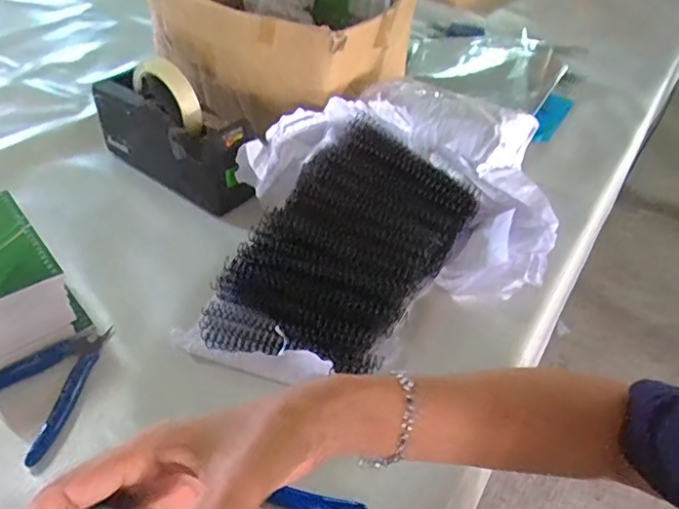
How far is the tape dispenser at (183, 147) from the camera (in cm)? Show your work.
Endpoints: (105, 78), (249, 199)
True size ~ 21.4 cm
Size in the image = sqrt((249 - 105)**2 + (199 - 78)**2) = 188 px
Focal length ~ 540 px
Distance from the camera = focal length * true size / size in the image = 540 * 21.4 / 188 = 61.5 cm
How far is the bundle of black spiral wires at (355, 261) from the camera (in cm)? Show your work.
Endpoints: (372, 123), (214, 349)
True size ~ 26.9 cm
Size in the image = sqrt((372 - 214)**2 + (349 - 123)**2) = 276 px
Distance from the camera = focal length * true size / size in the image = 540 * 26.9 / 276 = 52.6 cm
